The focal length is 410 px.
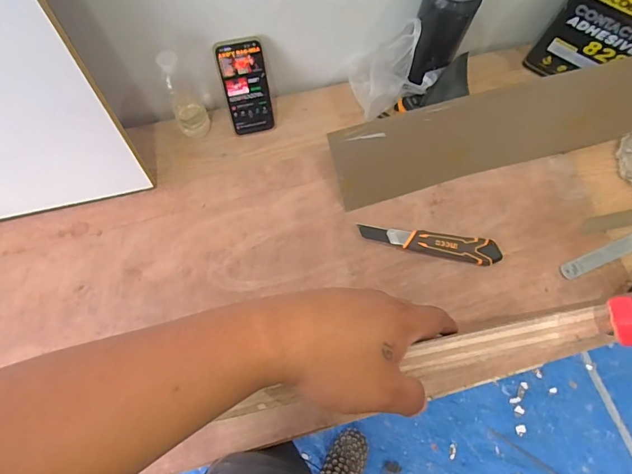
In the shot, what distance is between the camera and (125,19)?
1.910 feet

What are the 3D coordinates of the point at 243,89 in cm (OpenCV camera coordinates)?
(-12.4, -25.3, 69.8)

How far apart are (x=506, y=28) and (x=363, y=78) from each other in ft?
0.964

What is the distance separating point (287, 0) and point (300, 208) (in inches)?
13.83

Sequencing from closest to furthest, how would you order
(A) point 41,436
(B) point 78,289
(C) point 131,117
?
1. (A) point 41,436
2. (B) point 78,289
3. (C) point 131,117

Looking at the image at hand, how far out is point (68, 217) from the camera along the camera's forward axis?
70.0cm

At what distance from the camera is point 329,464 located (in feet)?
3.671

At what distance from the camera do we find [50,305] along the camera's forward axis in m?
0.664

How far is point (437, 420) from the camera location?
3.889ft

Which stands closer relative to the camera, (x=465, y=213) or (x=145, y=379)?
(x=145, y=379)

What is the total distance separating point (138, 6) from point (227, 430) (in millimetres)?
633

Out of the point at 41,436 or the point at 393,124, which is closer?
the point at 41,436

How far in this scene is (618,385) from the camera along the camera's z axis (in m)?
1.240

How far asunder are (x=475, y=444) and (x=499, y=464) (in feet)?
0.272

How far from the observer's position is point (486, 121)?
0.724 m

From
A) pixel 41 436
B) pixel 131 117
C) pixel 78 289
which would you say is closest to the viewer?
pixel 41 436

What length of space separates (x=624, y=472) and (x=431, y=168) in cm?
114.0

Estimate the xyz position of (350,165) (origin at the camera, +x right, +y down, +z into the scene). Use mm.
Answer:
(60, -124, 702)

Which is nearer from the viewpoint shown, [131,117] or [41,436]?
[41,436]

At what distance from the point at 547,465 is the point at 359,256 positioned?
0.974m

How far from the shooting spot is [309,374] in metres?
0.226

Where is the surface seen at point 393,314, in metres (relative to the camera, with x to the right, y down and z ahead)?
(0.049, 0.049, 0.255)

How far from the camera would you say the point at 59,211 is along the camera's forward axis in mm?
705
